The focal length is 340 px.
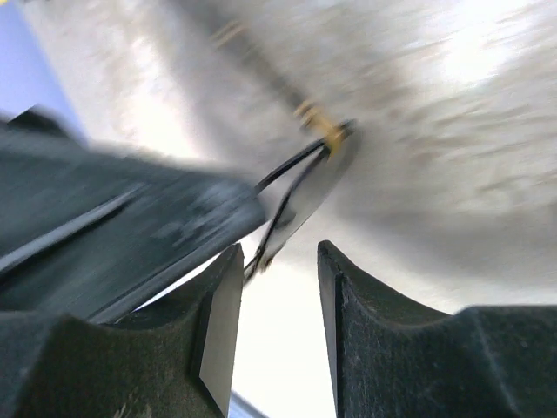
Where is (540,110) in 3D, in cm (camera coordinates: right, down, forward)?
(6.9, -2.8, 9.1)

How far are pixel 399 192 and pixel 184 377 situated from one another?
0.102 meters

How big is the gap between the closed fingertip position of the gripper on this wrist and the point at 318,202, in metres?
0.033

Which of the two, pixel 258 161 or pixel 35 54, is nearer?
pixel 258 161

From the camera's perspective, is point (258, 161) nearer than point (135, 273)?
No

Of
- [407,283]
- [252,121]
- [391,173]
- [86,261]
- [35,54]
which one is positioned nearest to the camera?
[86,261]

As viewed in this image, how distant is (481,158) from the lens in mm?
107

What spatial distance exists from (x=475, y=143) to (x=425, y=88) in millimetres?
24

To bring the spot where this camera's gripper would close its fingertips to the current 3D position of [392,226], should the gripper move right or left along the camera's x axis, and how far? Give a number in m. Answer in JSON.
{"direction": "right", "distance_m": 0.047}

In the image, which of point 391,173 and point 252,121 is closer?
point 391,173

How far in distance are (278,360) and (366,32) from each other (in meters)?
0.268

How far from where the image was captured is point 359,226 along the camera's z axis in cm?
15.8

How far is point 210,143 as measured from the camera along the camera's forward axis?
21.4 cm

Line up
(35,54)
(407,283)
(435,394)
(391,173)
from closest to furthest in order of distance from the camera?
(435,394)
(391,173)
(407,283)
(35,54)

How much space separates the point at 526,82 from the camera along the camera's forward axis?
90 millimetres

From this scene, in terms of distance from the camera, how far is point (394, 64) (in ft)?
0.368

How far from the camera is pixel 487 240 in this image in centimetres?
11.8

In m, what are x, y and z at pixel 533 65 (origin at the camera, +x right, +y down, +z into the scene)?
(0.065, -0.038, 0.087)

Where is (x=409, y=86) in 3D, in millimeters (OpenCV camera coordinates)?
(41, -42, 112)

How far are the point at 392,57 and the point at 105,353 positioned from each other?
11.4 cm

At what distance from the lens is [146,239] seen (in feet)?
0.272

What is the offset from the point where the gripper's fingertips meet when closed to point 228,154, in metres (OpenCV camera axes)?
(-0.032, -0.051, 0.056)

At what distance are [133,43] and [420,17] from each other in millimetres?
194

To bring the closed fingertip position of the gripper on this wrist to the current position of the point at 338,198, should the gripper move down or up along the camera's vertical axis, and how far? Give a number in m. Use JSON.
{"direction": "up", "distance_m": 0.023}

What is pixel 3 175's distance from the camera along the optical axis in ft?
0.259

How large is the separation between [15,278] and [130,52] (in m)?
0.203

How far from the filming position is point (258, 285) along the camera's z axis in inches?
10.21
